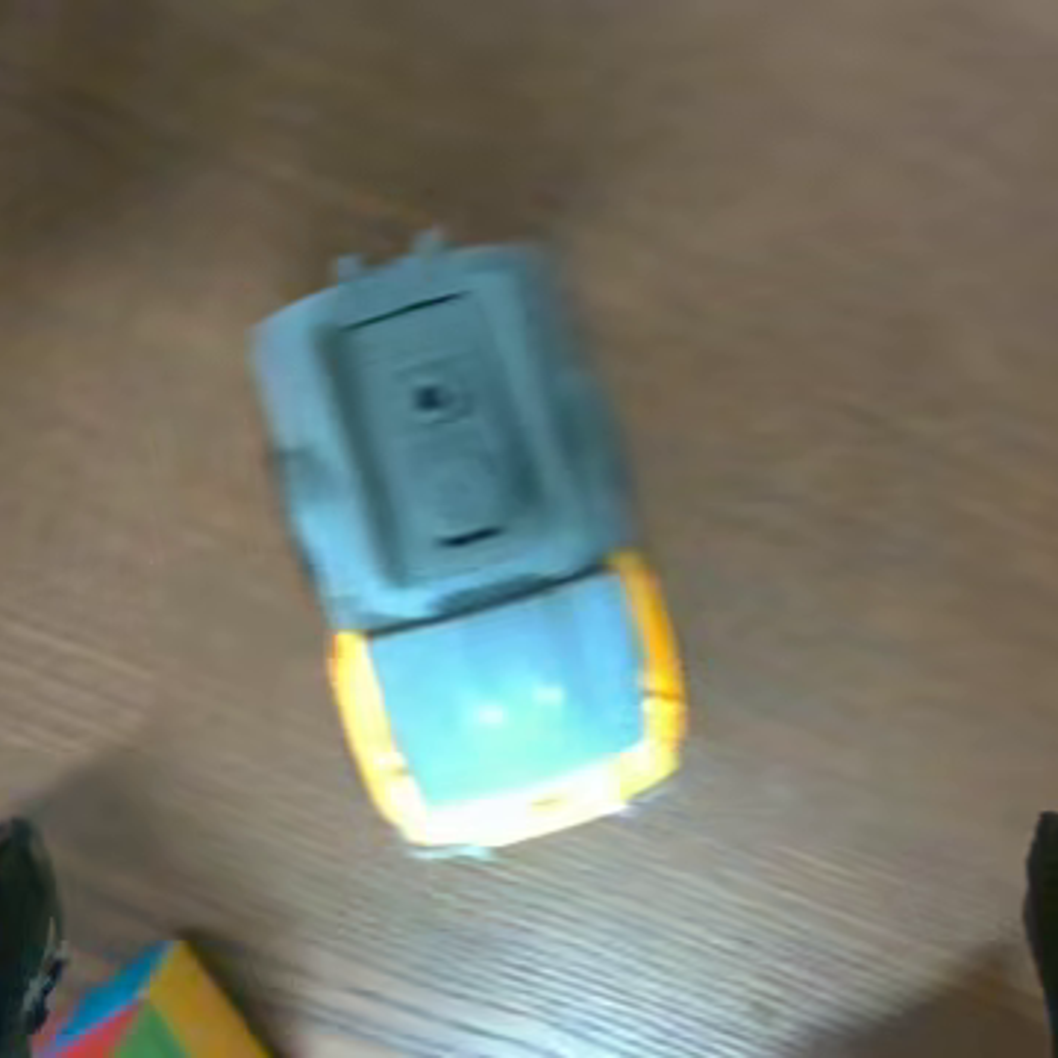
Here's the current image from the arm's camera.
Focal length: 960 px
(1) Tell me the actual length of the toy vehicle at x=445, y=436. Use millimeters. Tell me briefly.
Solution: The maximum extent of the toy vehicle at x=445, y=436 is roughly 94 mm.
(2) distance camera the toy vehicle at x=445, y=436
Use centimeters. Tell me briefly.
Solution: Measured from the camera, the toy vehicle at x=445, y=436 is 13.6 cm away.
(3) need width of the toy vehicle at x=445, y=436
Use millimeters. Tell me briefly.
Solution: Edge to edge, the toy vehicle at x=445, y=436 spans 48 mm.
